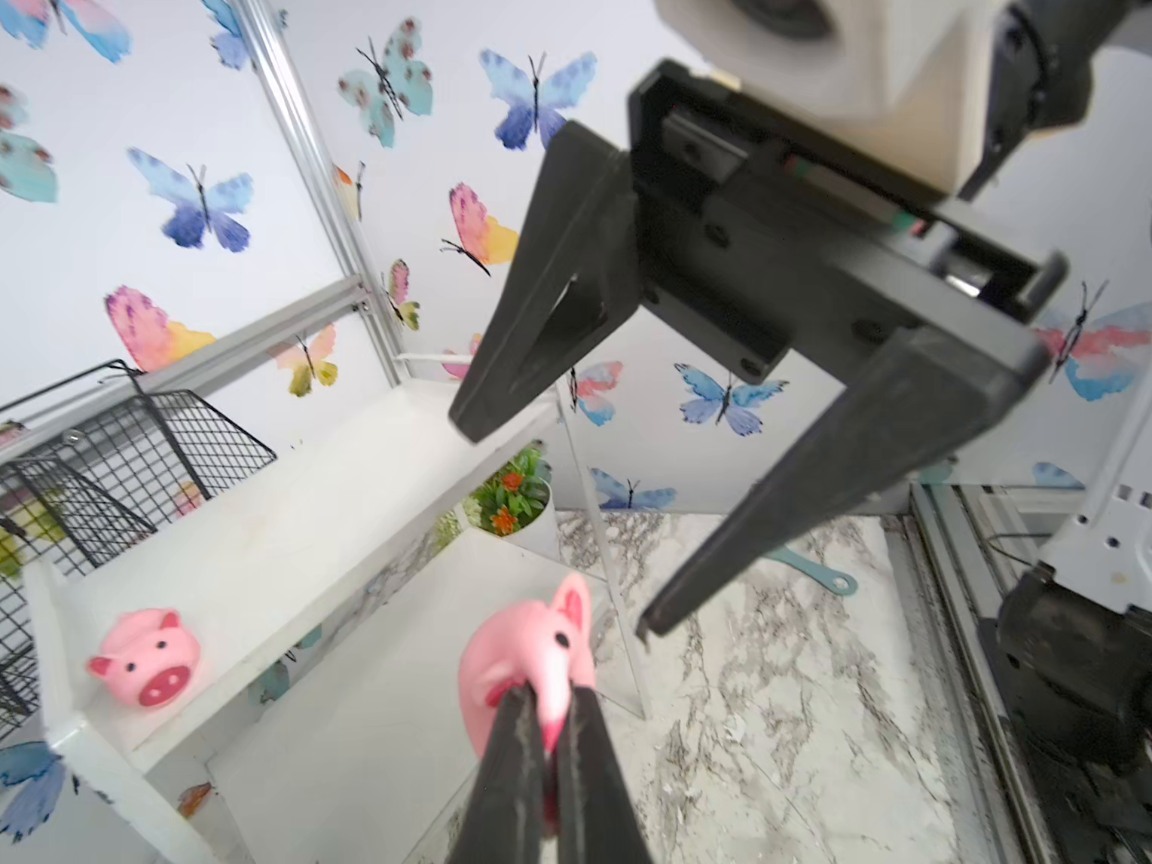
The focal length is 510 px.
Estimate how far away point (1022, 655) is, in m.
0.35
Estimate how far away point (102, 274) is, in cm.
50.0
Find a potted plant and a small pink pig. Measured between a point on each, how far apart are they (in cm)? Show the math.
Potted plant: at (508, 504), depth ≈ 62.2 cm
Small pink pig: at (147, 658), depth ≈ 20.3 cm
Offset in the image plane ≈ 12.2 cm
Depth offset = 62.2 − 20.3 = 41.9 cm
Total distance = √(offset in the image plane² + depth offset²) = √(12.2² + 41.9²) = 43.6 cm
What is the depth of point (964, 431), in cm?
8.0
